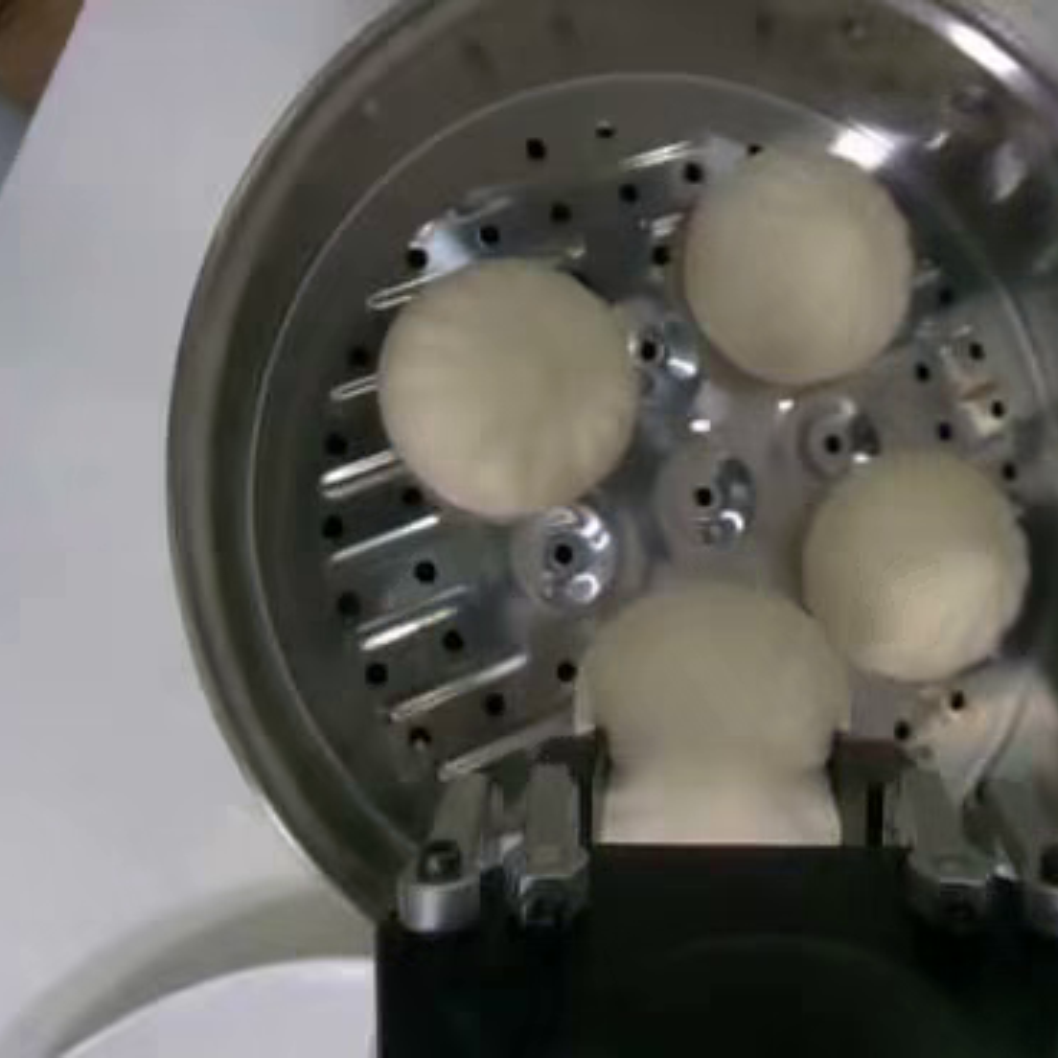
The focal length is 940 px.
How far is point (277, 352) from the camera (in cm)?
26.0
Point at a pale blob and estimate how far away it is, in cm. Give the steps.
Position in the image: (507, 398)
Edges: (475, 266), (540, 510)
Size in the image = √((540 - 475)² + (510 - 266)²) = 253 px
Real size ≈ 7.1 cm
Distance = focal length × real size / size in the image = 940 × 7.1 / 253 = 26.4 cm
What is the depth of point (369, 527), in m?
0.291
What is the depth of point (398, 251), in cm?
29.2
